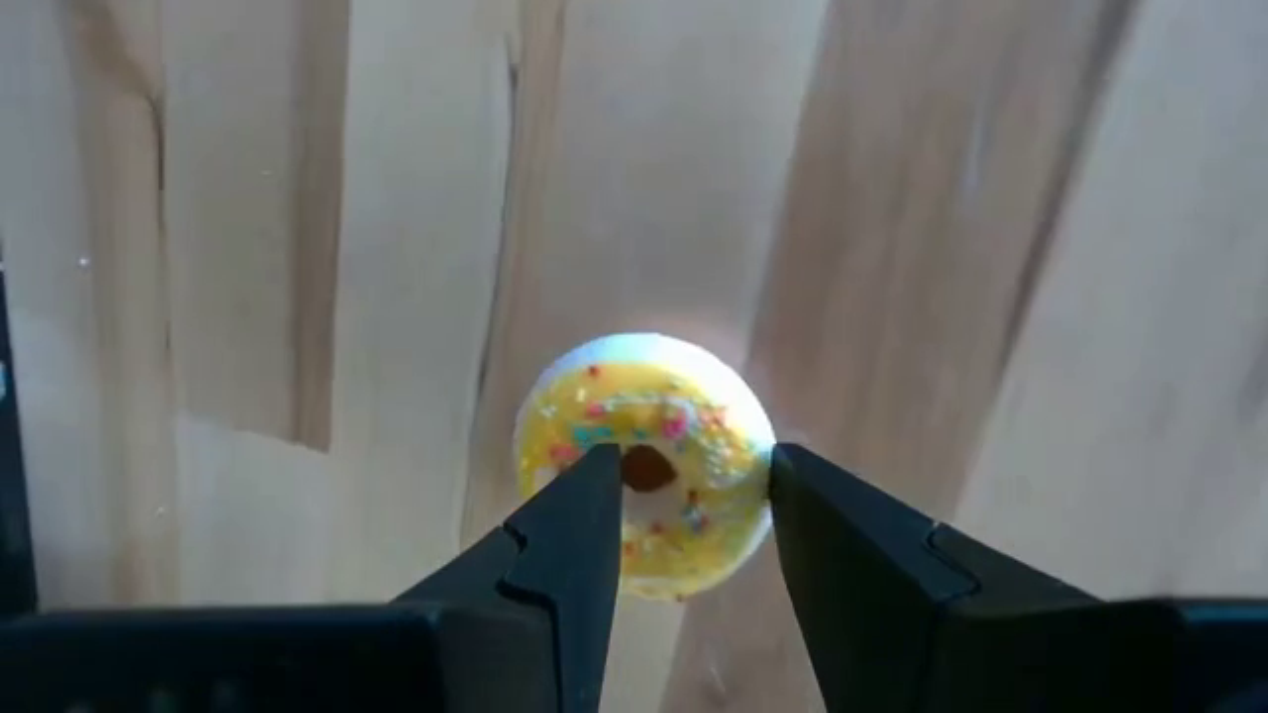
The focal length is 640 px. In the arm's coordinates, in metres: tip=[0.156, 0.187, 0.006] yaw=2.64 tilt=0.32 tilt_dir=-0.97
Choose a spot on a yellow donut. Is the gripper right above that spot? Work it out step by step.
Yellow donut: pixel (654, 428)
Where the gripper would land: (706, 467)
Offset right in the picture ≈ -0.007 m
Offset up in the picture ≈ 0.008 m
Picture right, in the arm's axes = (cos(yaw), sin(yaw)) = (cos(2.64), sin(2.64)) = (-0.877, 0.481)
Picture up, in the arm's axes = (-sin(yaw), cos(yaw)) = (-0.481, -0.877)
Move = offset right * picture right + offset up * picture up = -0.007 * (-0.877, 0.481) + 0.008 * (-0.481, -0.877) = (0.002, -0.010) m
New position = tip + move = (0.156, 0.187) + (0.002, -0.010) = (0.158, 0.177) m
Distance to move = sqrt(0.002^2 + (-0.010)^2) = 0.010 m
Lined up (within 0.02 m)? 0.010 < 0.02, so yes
